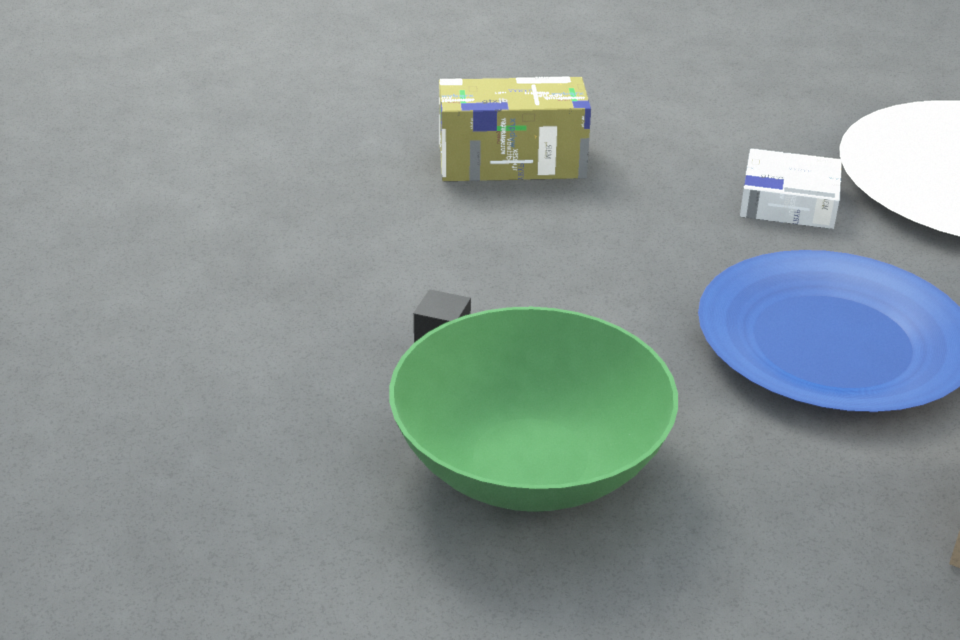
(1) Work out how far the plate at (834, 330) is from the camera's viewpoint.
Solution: It's about 98.8 cm away.
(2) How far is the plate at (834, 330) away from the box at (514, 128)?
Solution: It's about 33.4 cm.
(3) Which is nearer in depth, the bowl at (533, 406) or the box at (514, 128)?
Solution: Should be the bowl.
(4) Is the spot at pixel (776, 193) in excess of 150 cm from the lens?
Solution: No
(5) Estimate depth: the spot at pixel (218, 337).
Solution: Close to 98.1 cm.
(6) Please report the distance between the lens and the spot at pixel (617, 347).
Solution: The spot at pixel (617, 347) sits about 89.4 cm away.
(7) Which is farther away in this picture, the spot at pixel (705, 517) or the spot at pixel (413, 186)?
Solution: The spot at pixel (413, 186) is further away.
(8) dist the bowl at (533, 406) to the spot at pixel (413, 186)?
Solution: Approximately 32.8 cm.
